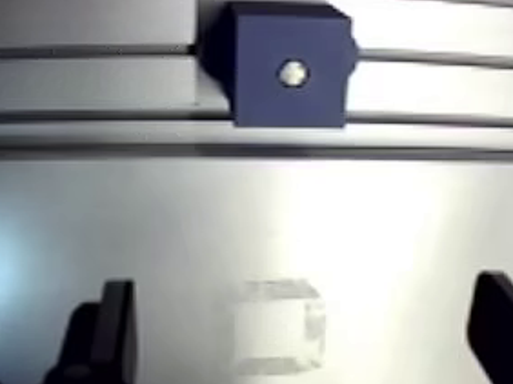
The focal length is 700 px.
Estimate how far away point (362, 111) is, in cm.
52.9
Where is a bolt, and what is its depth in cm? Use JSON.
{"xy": [291, 75], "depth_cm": 44.1}
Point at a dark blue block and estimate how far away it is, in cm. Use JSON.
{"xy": [266, 35], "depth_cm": 42.9}
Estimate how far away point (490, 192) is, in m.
0.54
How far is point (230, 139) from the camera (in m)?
0.53
